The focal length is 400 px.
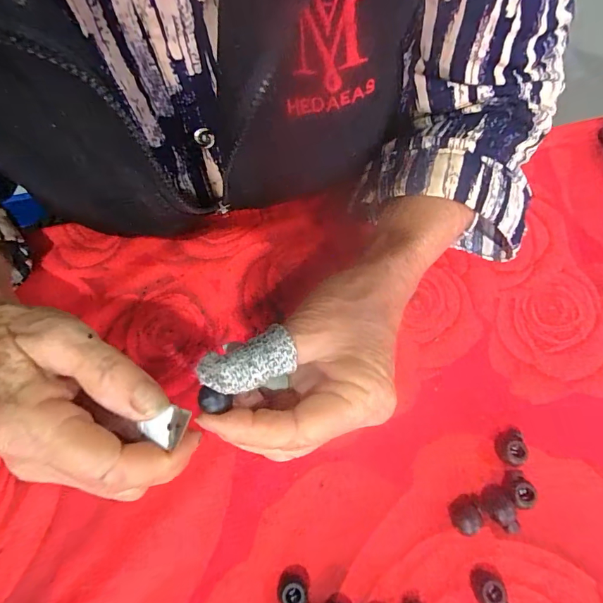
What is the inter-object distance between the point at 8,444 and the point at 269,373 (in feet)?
0.344

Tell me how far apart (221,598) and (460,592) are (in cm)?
12.6

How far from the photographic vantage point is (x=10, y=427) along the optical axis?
0.471ft

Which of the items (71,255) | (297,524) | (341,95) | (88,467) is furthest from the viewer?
(71,255)

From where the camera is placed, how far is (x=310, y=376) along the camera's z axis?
215 millimetres

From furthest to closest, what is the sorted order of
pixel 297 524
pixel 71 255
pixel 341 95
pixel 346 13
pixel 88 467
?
pixel 71 255
pixel 297 524
pixel 341 95
pixel 346 13
pixel 88 467

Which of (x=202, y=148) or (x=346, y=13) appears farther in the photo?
(x=202, y=148)

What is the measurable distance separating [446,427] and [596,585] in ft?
0.329

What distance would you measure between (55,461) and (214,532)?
108 mm

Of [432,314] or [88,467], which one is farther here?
[432,314]

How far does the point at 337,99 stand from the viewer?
20.9cm

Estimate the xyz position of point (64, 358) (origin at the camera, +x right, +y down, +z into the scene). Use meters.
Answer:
(-0.099, 0.024, 0.159)

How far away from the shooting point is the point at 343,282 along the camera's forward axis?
0.683 ft

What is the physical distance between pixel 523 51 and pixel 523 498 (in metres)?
0.257

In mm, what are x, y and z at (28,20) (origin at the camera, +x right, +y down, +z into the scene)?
(-121, -124, 162)

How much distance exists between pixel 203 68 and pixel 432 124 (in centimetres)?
17.3

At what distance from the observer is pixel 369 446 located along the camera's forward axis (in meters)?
0.246

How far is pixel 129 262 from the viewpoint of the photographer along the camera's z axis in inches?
10.73

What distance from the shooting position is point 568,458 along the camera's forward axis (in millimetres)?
248

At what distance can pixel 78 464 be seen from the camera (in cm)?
14.9

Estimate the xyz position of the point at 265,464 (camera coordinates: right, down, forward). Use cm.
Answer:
(-2.2, 9.7, 23.8)

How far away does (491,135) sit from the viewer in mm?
262

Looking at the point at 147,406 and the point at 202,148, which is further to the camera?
the point at 202,148
